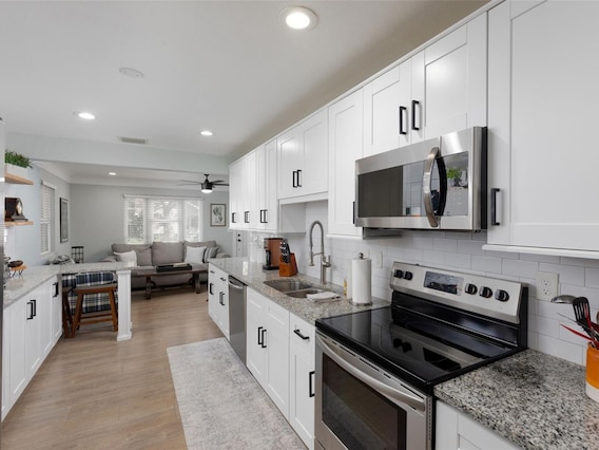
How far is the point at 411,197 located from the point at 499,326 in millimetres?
703

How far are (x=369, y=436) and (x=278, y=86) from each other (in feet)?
8.02

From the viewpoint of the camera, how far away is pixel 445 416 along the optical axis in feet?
3.40

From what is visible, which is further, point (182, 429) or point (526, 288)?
point (182, 429)

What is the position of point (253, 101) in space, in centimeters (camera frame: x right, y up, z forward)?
(-42, 114, 294)

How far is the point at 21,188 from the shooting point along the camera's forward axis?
13.1 feet

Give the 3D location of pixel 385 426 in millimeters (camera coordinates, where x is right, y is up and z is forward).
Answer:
(348, -809, 1254)

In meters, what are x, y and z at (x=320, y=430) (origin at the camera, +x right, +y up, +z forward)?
(0.11, -1.11, 1.70)

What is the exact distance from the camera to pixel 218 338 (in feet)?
13.1

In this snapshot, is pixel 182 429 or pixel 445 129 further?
pixel 182 429

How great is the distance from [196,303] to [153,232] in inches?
119

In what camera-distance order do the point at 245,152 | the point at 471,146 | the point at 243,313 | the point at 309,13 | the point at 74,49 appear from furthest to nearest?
the point at 245,152 > the point at 243,313 > the point at 74,49 > the point at 309,13 > the point at 471,146

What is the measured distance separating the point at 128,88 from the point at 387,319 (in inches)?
105

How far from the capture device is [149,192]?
25.8 ft

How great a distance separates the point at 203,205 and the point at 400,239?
7065mm

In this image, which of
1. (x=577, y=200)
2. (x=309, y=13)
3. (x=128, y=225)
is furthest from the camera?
(x=128, y=225)

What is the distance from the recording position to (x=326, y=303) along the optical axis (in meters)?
2.13

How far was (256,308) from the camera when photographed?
8.65ft

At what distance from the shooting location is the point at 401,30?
183 cm

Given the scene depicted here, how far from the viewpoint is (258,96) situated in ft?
9.25

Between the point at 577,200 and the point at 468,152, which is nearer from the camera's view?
the point at 577,200

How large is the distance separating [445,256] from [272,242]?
217cm

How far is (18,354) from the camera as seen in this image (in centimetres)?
257
